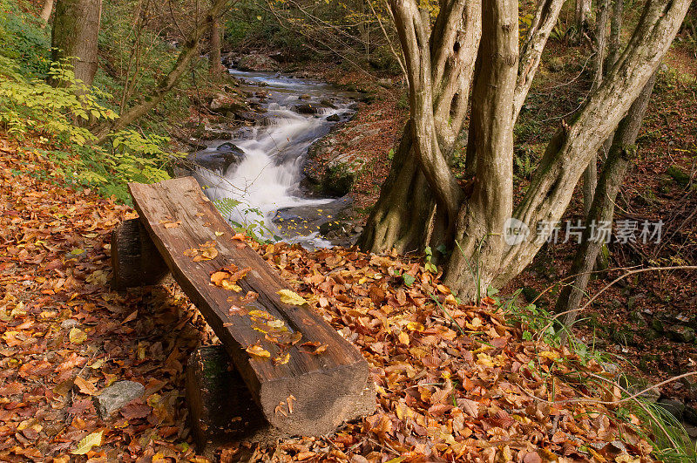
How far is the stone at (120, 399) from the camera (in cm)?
254.1
